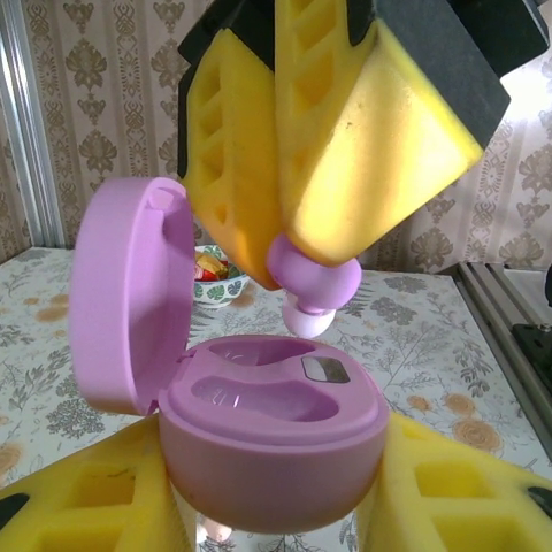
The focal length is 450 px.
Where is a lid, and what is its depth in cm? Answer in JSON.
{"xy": [130, 373], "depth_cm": 6.3}
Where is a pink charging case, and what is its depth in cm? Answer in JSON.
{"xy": [273, 422], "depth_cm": 6.4}
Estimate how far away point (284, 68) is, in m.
0.090
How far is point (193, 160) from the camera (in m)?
0.110
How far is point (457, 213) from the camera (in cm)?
70.6
